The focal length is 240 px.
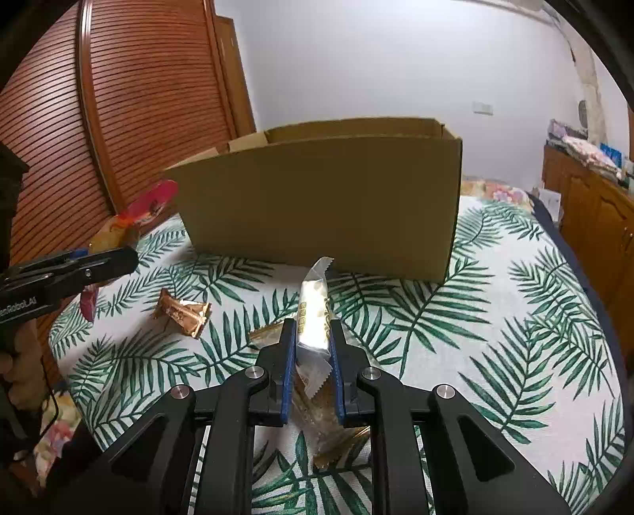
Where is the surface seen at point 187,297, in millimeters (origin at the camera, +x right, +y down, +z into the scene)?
(-132, 37, 235)

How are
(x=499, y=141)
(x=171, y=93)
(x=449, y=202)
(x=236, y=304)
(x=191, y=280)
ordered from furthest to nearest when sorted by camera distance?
(x=499, y=141)
(x=171, y=93)
(x=191, y=280)
(x=236, y=304)
(x=449, y=202)

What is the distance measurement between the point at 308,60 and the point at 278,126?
0.685 meters

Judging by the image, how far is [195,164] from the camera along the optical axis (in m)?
0.215

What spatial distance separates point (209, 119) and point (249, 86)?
1.300 metres

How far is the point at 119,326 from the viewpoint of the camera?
207 mm

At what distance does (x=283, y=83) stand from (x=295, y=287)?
2158mm

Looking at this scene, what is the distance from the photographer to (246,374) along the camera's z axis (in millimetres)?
76

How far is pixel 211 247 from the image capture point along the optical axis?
0.293 metres

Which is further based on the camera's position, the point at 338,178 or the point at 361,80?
the point at 361,80

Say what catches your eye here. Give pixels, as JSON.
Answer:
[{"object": "clear crumbly snack packet", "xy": [329, 420]}]

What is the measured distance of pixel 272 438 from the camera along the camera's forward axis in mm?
114

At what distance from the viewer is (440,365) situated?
13.4 centimetres

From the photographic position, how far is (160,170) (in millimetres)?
760

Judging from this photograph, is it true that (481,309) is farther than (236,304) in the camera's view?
No

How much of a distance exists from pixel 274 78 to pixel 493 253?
7.328ft

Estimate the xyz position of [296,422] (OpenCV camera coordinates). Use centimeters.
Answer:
(-0.9, 9.3, 12.2)

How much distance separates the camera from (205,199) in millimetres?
241
